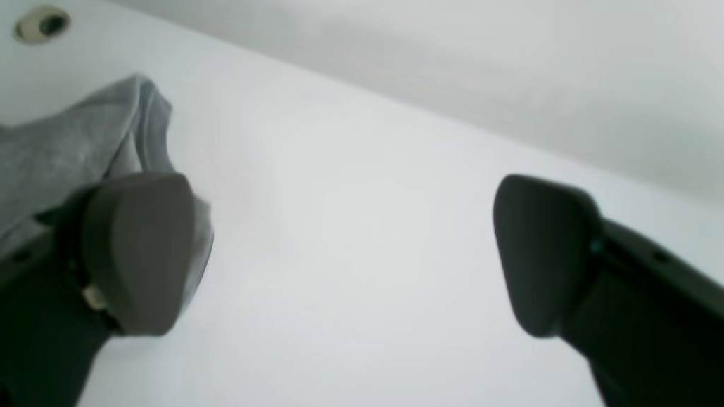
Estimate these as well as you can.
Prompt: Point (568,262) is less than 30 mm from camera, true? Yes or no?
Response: No.

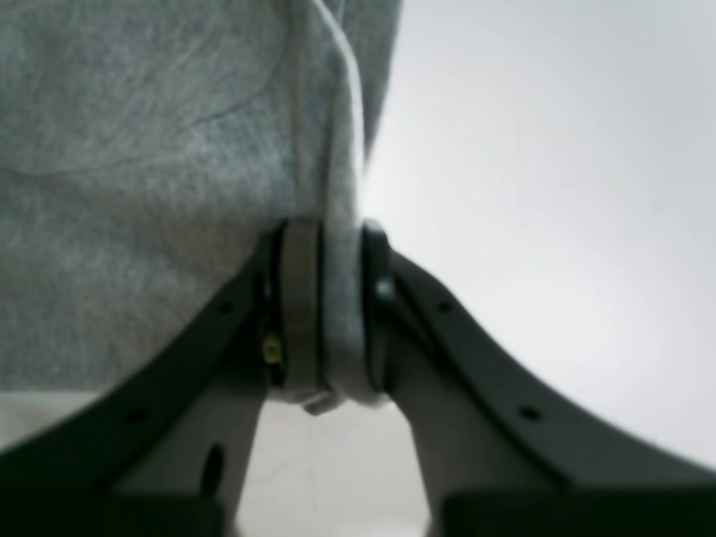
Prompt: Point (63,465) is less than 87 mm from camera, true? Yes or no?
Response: Yes.

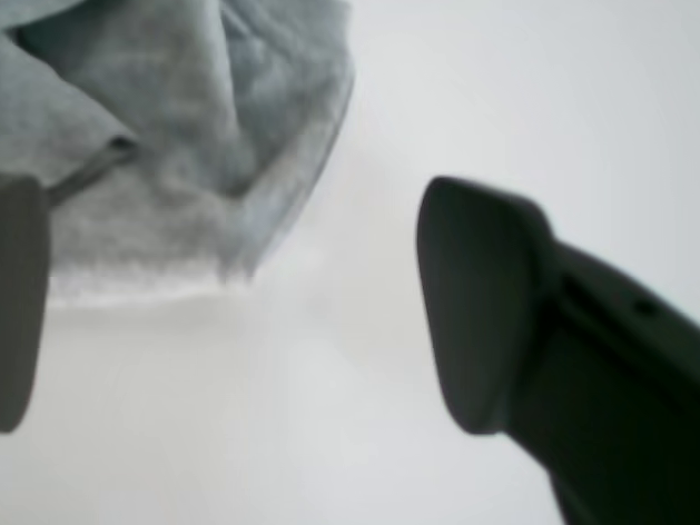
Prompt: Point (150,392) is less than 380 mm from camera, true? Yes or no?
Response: Yes.

